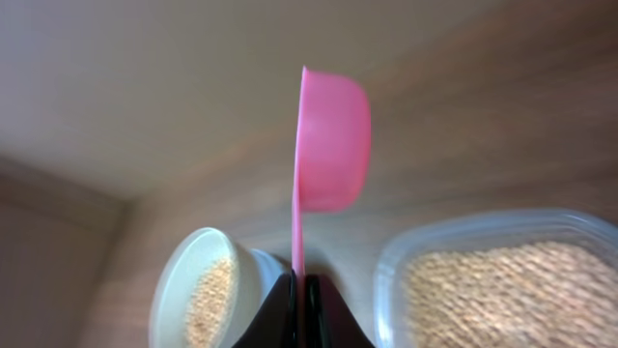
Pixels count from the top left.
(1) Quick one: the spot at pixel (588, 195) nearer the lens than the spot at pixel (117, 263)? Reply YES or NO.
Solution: YES.
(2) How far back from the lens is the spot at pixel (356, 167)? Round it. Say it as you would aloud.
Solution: Fourteen centimetres.
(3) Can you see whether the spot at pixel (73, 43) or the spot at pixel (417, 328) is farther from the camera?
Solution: The spot at pixel (73, 43).
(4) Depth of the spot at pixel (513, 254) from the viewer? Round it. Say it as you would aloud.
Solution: Twenty-three centimetres.
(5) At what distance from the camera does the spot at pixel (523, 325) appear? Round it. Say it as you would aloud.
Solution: Twenty-two centimetres.
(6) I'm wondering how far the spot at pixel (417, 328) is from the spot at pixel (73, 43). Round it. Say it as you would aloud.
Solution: Sixty-one centimetres.
